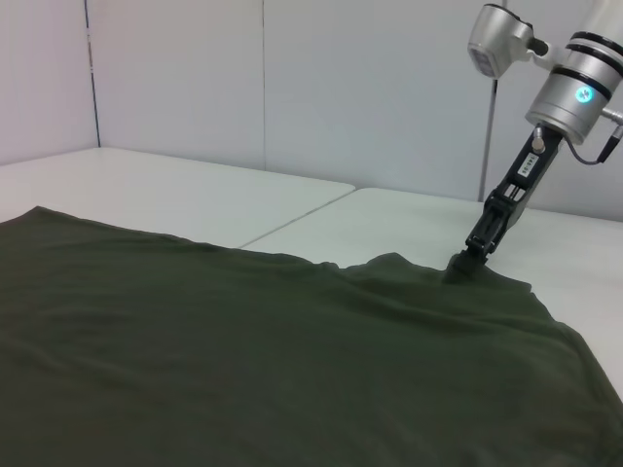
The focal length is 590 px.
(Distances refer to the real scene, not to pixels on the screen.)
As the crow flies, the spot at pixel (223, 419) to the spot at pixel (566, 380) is 22.3 cm.
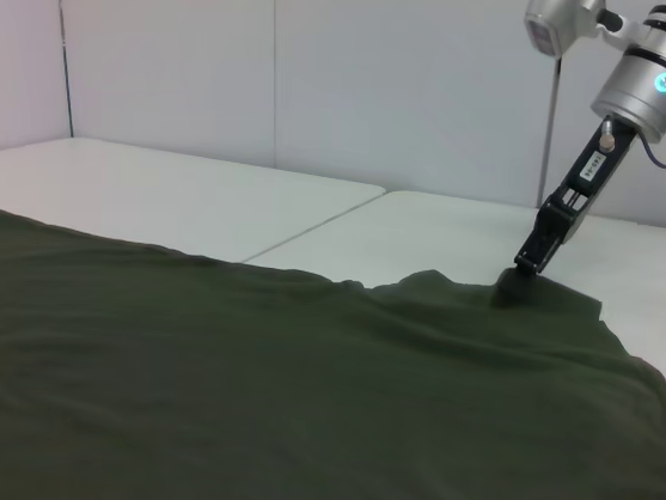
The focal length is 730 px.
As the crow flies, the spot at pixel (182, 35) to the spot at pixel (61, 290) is 53.4 cm.
